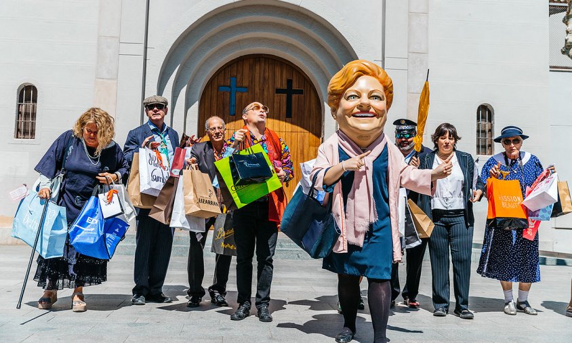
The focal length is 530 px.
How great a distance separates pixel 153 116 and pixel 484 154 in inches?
324

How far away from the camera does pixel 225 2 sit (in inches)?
442

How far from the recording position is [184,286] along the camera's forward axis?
6762 millimetres

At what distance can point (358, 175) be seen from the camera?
4105 millimetres

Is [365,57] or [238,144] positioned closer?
[238,144]

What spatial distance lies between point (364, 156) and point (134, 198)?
247 cm

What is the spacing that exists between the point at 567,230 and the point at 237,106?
27.4 ft

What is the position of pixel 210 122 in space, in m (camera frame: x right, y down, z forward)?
(-0.79, -0.51, 5.58)

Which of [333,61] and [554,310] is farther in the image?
[333,61]

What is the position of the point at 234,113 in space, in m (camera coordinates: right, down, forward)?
(-1.18, -1.33, 12.23)

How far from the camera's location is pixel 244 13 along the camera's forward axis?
11617 mm

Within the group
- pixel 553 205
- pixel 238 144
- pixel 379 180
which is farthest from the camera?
pixel 553 205

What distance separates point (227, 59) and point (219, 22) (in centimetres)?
89

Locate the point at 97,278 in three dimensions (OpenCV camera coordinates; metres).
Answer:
(-1.82, 1.04, 5.14)

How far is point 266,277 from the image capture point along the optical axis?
4969 mm

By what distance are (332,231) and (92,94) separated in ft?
27.5

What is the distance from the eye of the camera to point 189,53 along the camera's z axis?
37.5 ft

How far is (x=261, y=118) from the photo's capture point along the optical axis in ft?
17.0

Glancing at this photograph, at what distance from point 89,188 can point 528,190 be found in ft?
15.2

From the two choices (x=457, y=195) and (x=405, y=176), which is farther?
(x=457, y=195)

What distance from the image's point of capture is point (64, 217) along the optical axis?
5.02 meters

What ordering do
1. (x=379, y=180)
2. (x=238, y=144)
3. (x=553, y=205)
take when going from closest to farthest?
(x=379, y=180) < (x=238, y=144) < (x=553, y=205)

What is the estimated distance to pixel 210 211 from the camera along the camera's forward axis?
5133mm
